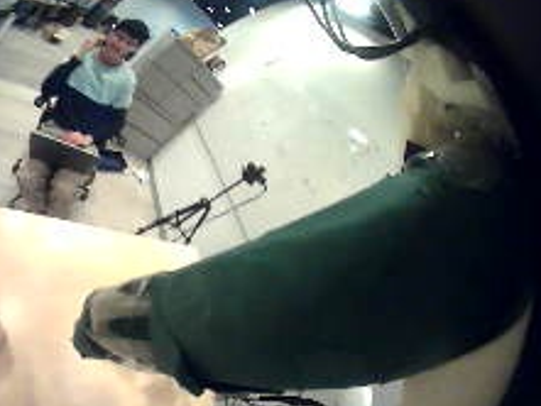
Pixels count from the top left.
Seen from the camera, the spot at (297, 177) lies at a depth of 1.41 meters.
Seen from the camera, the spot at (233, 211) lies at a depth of 1.47 meters.
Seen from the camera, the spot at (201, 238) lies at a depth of 1.47 meters.
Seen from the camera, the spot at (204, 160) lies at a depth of 1.76 meters.
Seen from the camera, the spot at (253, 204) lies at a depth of 1.44 meters.
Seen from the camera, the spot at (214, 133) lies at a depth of 1.83 meters.
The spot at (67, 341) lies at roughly 0.15 meters from the camera.
